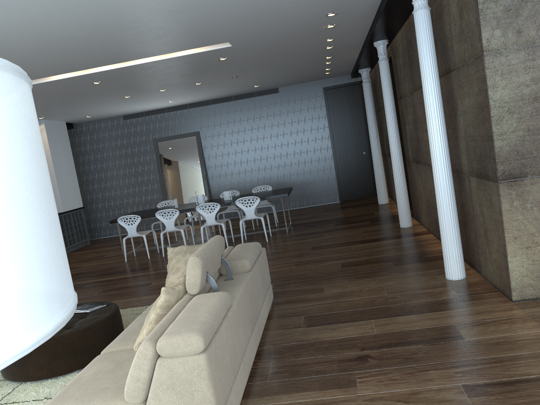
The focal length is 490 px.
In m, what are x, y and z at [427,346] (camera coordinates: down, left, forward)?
(1.02, -1.12, 3.49)

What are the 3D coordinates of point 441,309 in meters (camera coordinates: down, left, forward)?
(0.90, -1.44, 4.14)

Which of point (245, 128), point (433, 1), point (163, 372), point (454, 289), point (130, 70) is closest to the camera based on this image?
point (163, 372)

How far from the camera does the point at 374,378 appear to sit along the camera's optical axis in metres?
3.17

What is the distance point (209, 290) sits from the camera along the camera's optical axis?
12.2 ft

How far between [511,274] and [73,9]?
14.0 ft

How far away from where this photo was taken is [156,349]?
2.54 metres

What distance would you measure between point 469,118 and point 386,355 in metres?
2.28

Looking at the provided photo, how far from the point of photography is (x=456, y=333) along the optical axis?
11.9ft

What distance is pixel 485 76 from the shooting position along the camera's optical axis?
3.83 m

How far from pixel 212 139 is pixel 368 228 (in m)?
5.47

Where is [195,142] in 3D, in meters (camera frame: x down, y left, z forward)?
(-1.49, 1.85, 12.28)

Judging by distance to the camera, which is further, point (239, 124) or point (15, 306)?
point (239, 124)

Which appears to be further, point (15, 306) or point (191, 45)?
point (191, 45)

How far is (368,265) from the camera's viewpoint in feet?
19.4

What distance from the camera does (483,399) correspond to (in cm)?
272

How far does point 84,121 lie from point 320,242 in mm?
7705

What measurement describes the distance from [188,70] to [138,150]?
513 cm

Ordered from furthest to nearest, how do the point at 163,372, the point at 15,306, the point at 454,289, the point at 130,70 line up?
the point at 130,70, the point at 454,289, the point at 163,372, the point at 15,306

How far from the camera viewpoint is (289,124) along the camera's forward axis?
39.4 ft

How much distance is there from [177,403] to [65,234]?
9407 millimetres

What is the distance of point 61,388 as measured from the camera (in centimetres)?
379

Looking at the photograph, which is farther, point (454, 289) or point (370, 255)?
point (370, 255)
